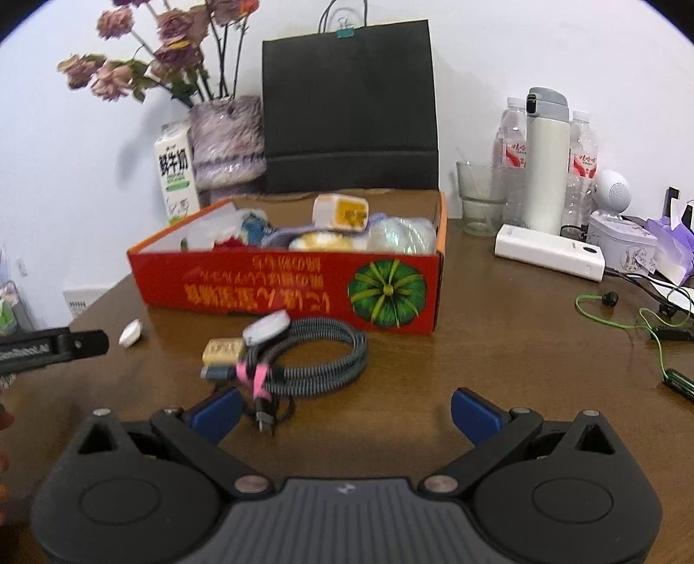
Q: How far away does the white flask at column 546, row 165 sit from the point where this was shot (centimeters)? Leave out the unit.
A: 34.0
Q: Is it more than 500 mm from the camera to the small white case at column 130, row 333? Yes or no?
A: No.
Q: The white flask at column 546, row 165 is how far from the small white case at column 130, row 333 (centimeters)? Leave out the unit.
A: 53.2
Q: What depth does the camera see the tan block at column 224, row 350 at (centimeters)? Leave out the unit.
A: 23.2
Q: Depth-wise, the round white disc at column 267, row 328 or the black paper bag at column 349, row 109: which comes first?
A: round white disc
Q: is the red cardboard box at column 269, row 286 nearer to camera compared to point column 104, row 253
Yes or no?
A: Yes.
